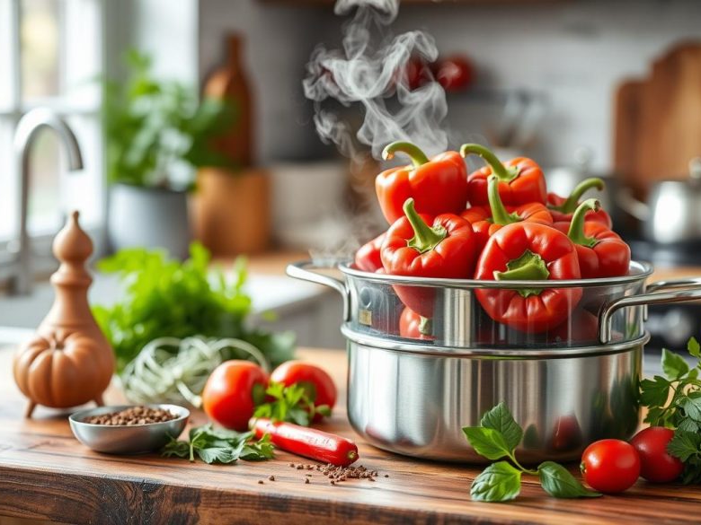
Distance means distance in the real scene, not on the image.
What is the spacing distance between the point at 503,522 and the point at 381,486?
6.2 inches

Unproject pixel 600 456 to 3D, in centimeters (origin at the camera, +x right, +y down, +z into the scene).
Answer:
(26, 20, 116)

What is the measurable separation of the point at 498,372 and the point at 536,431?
0.26 feet

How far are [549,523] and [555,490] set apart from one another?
0.09 metres

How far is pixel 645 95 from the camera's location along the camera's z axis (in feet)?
11.6

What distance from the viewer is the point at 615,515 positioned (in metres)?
1.09

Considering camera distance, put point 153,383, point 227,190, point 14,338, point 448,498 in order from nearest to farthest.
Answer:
point 448,498, point 153,383, point 14,338, point 227,190

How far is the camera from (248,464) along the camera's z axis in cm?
127

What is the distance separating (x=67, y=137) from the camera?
186 centimetres

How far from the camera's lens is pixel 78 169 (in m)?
1.72

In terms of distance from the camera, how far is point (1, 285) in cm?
272

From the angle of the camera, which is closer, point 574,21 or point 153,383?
point 153,383

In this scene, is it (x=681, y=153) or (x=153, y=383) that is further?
(x=681, y=153)

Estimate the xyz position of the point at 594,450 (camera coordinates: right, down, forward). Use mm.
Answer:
(256, 198, 1169)

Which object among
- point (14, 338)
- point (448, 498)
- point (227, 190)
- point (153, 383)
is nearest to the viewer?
point (448, 498)

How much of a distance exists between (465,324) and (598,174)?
2.36 meters

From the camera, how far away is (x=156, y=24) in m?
3.26

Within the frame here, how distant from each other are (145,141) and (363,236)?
821 millimetres

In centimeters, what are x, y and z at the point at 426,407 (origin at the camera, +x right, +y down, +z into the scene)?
(8, 16, 123)

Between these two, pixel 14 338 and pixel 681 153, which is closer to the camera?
pixel 14 338

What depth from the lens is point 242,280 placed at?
5.93ft

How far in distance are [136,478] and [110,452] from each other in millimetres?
116

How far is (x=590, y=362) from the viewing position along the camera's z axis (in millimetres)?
1226
